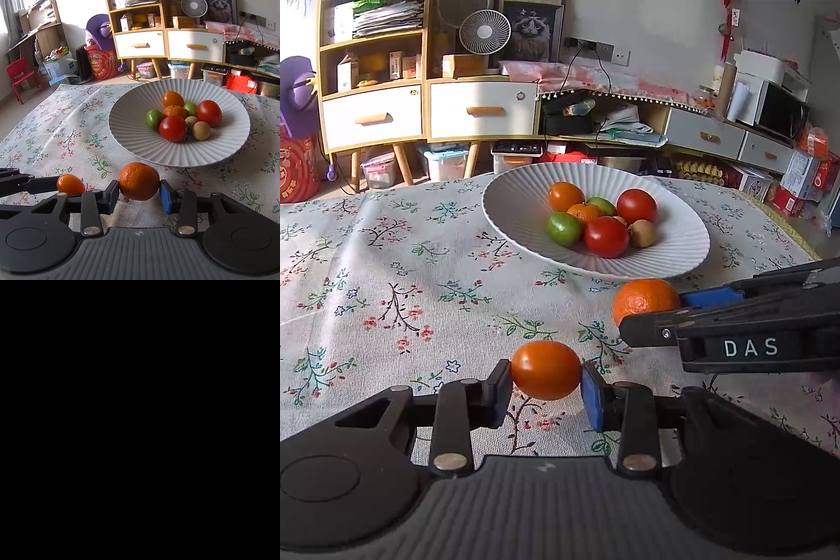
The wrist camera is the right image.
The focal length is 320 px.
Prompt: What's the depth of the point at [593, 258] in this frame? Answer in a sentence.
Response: The z-distance from the camera to the point at [593, 258] is 26.1 centimetres.

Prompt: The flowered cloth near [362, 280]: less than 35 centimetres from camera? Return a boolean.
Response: True

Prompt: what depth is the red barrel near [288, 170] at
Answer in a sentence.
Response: The distance between the lens and the red barrel near [288, 170] is 82.7 centimetres.

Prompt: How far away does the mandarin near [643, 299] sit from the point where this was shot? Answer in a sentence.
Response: The distance between the lens and the mandarin near [643, 299] is 18.0 centimetres.

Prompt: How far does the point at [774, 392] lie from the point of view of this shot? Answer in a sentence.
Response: The point at [774, 392] has a depth from the camera of 18.7 centimetres.

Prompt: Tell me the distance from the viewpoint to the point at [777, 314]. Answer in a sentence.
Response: In camera coordinates, the point at [777, 314] has a depth of 8.5 centimetres.

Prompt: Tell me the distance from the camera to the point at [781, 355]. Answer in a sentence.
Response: By my estimate, the point at [781, 355] is 8.0 centimetres from the camera.

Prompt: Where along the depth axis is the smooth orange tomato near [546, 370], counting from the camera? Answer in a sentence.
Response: The smooth orange tomato near [546, 370] lies at roughly 13.6 centimetres from the camera.

